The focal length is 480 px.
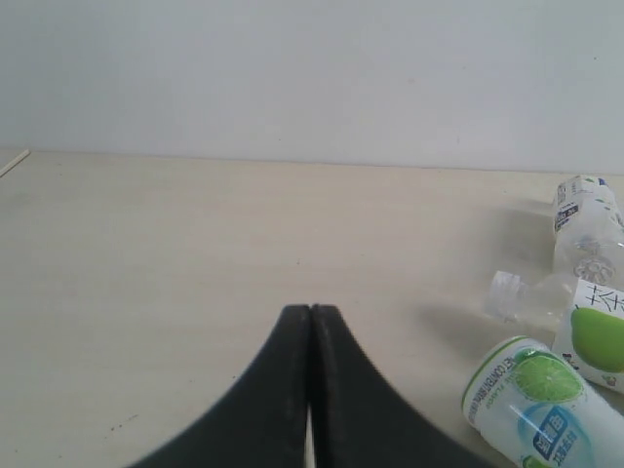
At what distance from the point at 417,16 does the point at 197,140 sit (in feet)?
1.100

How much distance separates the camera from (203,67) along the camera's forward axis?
0.623m

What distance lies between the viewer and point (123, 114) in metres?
0.662

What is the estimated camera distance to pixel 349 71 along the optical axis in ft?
2.051

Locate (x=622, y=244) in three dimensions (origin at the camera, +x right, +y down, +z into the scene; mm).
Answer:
(272, 28, 423)

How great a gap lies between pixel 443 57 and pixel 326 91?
6.07 inches

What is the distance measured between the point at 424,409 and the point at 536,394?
0.298 feet

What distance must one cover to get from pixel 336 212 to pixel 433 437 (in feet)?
1.688

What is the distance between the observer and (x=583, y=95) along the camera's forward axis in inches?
25.23

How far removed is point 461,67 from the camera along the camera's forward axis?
2.039 ft

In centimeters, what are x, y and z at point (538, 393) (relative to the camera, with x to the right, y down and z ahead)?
(12.7, 10.1, 27.0)

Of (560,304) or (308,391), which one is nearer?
(308,391)

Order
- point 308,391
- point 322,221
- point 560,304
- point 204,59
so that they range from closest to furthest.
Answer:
point 308,391 → point 560,304 → point 322,221 → point 204,59

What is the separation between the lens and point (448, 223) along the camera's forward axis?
565mm

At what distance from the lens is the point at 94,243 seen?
0.503 m

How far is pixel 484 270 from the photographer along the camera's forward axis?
1.595 feet

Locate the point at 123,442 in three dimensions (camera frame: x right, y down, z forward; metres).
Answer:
(-0.119, 0.147, 0.310)

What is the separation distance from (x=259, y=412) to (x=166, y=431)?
28.4 cm

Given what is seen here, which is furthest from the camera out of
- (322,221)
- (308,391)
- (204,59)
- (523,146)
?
(523,146)

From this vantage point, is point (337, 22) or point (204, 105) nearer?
point (337, 22)

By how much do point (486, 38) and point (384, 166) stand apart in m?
0.210

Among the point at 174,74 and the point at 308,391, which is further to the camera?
the point at 174,74

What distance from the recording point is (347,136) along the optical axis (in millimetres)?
676
